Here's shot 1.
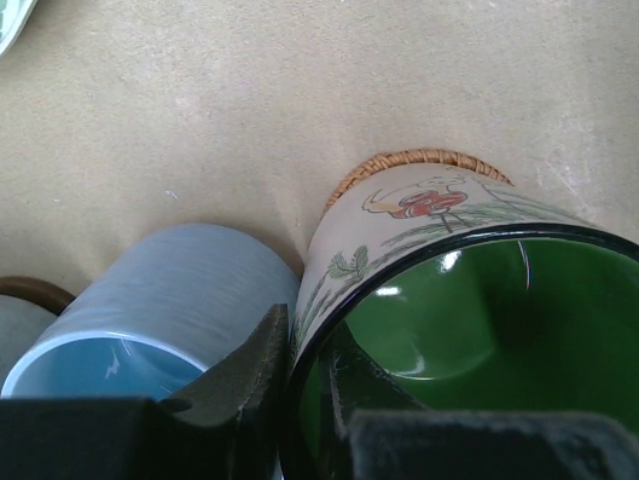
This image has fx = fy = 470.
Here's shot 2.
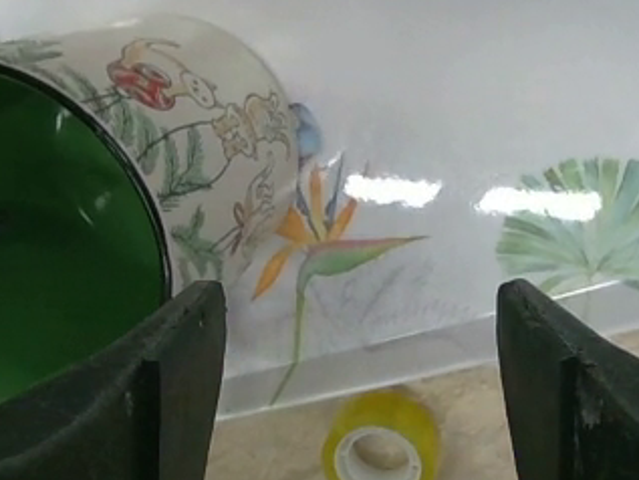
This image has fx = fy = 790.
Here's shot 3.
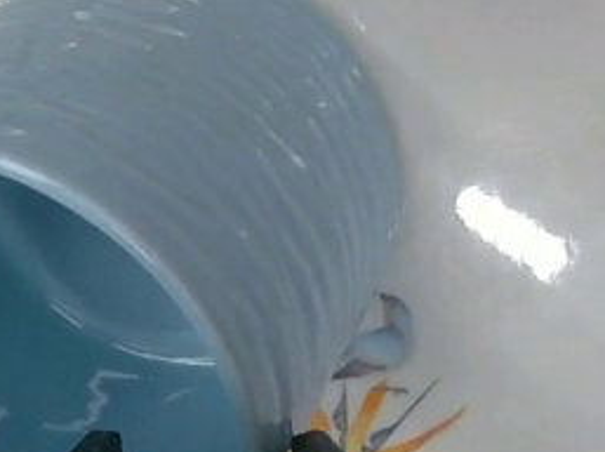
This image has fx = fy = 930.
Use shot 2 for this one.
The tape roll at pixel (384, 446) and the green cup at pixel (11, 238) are 18.4cm apart.
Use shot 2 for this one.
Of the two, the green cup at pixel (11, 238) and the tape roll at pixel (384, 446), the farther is the tape roll.
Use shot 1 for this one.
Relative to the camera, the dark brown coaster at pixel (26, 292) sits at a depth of 23.9cm.
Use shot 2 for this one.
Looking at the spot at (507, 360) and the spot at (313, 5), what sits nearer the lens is the spot at (507, 360).
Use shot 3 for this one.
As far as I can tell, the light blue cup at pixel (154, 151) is 12.8cm from the camera.
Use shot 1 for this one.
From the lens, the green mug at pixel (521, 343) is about 18.7cm away.
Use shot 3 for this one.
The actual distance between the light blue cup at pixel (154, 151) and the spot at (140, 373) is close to 8.8cm.
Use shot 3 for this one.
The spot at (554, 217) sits 19.6cm from the camera.
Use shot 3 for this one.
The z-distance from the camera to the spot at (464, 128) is 19.1cm.
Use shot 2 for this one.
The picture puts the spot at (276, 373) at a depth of 33.3cm.
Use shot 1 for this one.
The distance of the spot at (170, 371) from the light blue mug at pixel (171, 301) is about 9.8cm.
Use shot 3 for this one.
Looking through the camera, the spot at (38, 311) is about 20.2cm away.
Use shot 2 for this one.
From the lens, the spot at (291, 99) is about 29.2cm away.
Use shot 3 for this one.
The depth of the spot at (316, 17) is 18.6cm.
